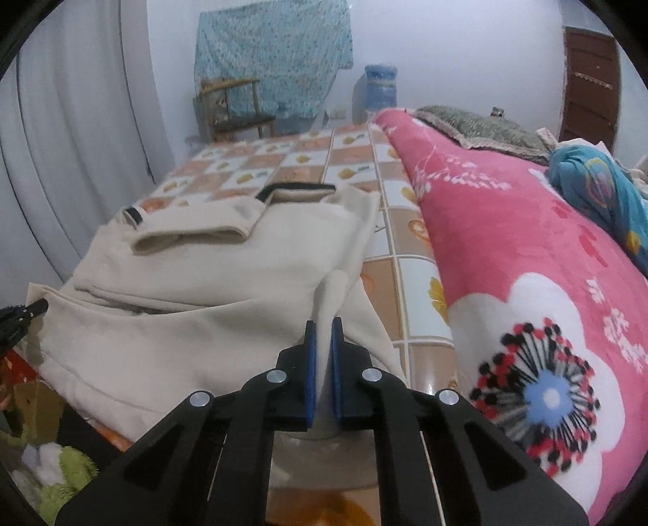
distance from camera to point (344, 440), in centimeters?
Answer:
9.9 cm
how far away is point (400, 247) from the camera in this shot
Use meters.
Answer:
0.255 m
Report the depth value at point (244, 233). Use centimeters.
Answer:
27.5 cm
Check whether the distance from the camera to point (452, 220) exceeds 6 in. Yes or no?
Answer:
Yes
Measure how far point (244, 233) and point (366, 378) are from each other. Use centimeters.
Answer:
23.8 cm
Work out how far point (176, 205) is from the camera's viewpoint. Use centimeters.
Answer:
40.5 cm
